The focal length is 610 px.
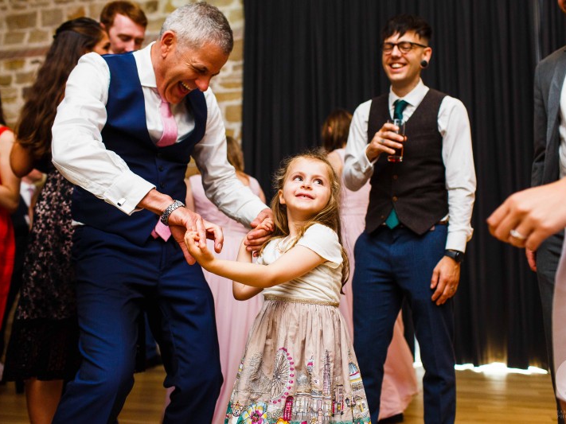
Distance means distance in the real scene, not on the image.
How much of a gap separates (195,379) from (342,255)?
65 centimetres

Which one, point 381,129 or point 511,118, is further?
point 511,118

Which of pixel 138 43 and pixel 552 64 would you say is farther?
pixel 138 43

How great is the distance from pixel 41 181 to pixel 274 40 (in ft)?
8.17

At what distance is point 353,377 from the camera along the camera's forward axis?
1.91 meters

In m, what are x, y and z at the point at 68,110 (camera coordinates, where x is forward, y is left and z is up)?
(1.78, 0.63, 0.29)

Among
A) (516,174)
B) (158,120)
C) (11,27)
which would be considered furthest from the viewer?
(11,27)

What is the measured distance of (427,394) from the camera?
240cm

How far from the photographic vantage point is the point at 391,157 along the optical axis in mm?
2364

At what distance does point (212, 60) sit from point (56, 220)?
951mm

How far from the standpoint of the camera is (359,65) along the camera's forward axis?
5.10 m

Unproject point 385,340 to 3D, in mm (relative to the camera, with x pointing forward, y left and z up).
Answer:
(2488, -423, -527)

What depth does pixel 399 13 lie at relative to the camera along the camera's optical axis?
4.96m

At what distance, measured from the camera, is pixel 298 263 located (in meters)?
1.90

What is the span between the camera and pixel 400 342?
11.7 ft

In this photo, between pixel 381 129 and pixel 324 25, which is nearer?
pixel 381 129

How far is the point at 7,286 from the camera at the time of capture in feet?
8.43

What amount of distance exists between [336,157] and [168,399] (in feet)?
5.36

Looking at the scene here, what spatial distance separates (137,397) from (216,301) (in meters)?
1.12

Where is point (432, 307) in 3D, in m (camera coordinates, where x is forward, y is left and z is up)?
(2.40, -0.60, -0.38)

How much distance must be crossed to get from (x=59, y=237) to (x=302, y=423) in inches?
47.2

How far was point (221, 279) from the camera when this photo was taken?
3.06m

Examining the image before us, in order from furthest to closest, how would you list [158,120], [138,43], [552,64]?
1. [138,43]
2. [552,64]
3. [158,120]
